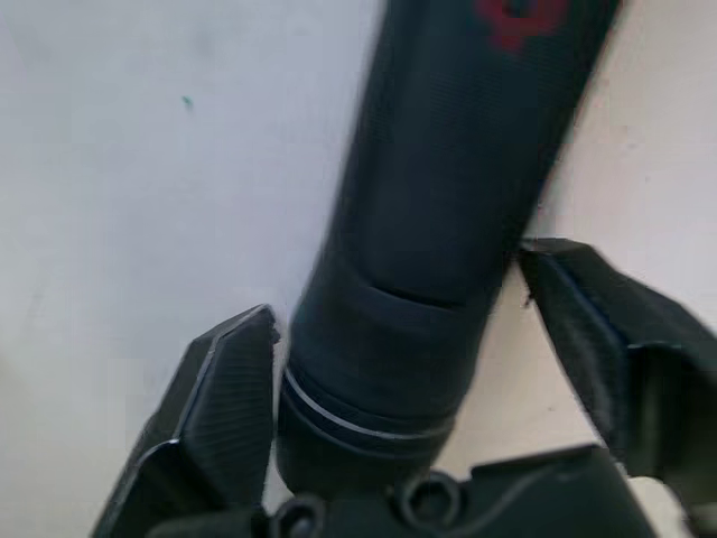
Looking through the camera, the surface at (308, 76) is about 8.7 centimetres away.
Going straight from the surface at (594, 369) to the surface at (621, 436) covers 1.0 centimetres.
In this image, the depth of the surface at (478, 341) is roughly 9.3 centimetres.
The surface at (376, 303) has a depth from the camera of 8.6 centimetres.
